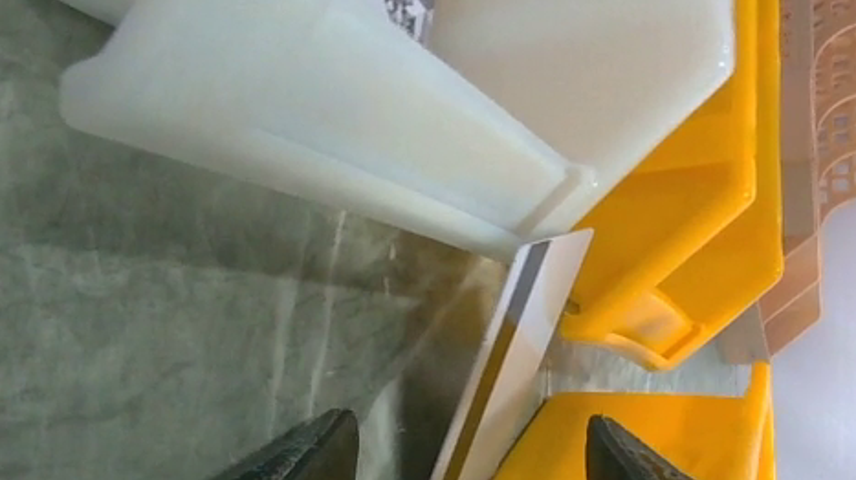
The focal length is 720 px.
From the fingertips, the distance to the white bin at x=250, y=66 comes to 8.9 cm.
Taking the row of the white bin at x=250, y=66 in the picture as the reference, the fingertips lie below it.
